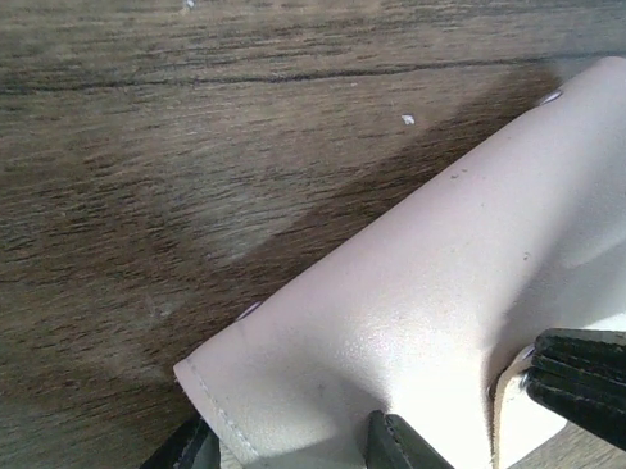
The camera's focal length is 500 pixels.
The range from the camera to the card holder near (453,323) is 0.093 m.
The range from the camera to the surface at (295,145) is 0.087 m.
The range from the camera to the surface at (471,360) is 0.098 m.
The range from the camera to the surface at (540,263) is 0.098 m.
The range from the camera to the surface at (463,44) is 0.098 m.
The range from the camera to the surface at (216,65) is 0.077 m.
